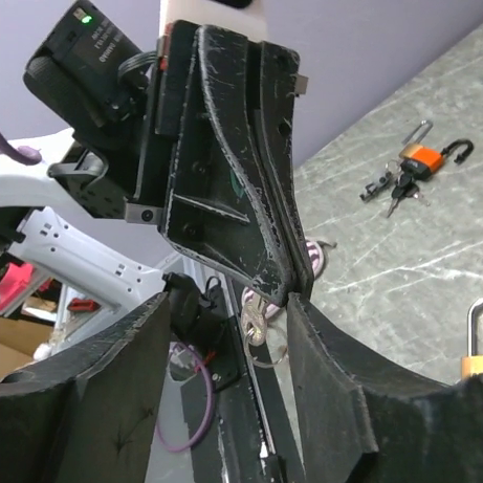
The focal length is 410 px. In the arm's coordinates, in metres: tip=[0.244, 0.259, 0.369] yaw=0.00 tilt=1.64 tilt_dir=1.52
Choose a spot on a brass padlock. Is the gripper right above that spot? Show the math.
Brass padlock: pixel (474, 364)
Spot straight below the gripper: below the picture
Error right in the picture ≈ 0.034 m
Error up in the picture ≈ 0.115 m
Picture right, in the arm's axes = (cos(yaw), sin(yaw)) = (cos(0.00), sin(0.00)) = (1.000, 0.000)
Picture up, in the arm's axes = (-sin(yaw), cos(yaw)) = (0.000, 1.000)
Move = error right × picture right + error up × picture up = 0.034 × (1.000, 0.000) + 0.115 × (0.000, 1.000) = (0.034, 0.115) m
Goal = tip + move = (0.244, 0.259) + (0.034, 0.115) = (0.278, 0.374) m
Length of the move = √(0.034² + 0.115²) = 0.120 m
Lined up (within 0.02 m)? 0.120 ≥ 0.02, so no
